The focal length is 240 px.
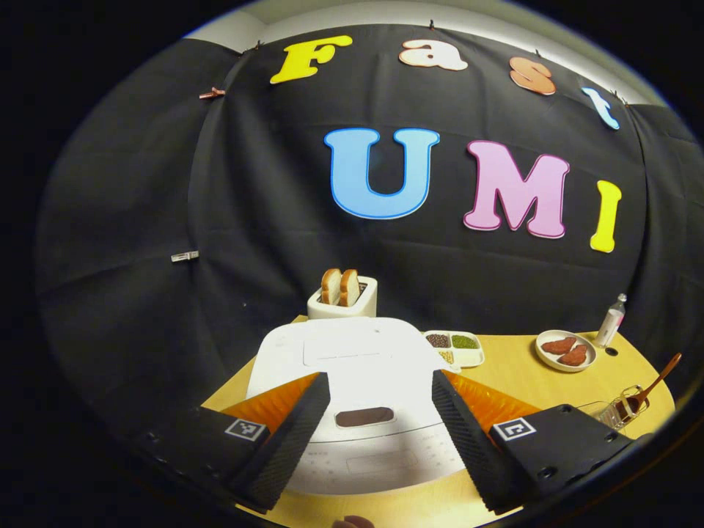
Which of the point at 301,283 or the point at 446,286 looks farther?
the point at 301,283

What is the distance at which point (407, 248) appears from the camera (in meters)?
0.639

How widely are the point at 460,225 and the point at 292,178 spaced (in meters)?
0.508

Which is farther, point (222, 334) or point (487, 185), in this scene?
point (222, 334)

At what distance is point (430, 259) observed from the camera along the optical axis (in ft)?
2.062

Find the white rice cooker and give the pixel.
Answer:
(353, 359)

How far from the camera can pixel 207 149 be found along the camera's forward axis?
2.052ft

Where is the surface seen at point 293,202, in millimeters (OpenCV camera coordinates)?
(-177, -209, 664)

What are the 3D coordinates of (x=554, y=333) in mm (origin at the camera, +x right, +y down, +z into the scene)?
(609, 240, 482)

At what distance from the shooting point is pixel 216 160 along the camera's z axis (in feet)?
2.109

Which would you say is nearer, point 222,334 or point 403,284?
point 403,284

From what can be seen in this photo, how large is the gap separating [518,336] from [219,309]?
3.351 feet

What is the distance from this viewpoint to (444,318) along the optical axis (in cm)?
65.6

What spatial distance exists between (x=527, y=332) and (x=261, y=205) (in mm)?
962

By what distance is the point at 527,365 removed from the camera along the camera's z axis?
0.395 meters

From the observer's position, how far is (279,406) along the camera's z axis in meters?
0.096

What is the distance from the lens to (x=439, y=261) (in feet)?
2.043

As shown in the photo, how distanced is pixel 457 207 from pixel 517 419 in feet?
2.016
